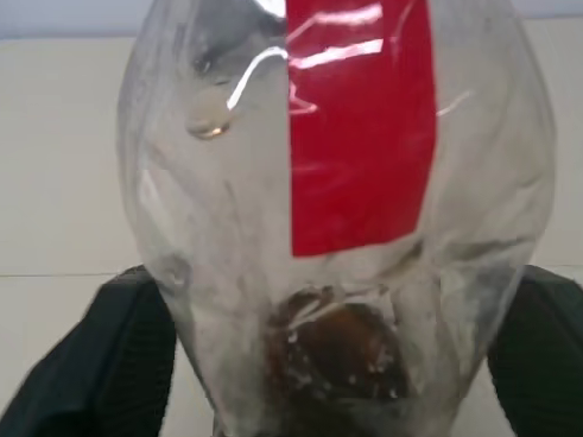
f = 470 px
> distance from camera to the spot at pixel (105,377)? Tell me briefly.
Depth: 6.1 cm.
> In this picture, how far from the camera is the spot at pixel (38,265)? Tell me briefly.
Approximately 20.4 cm.
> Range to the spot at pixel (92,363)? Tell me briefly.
Roughly 6.1 cm.
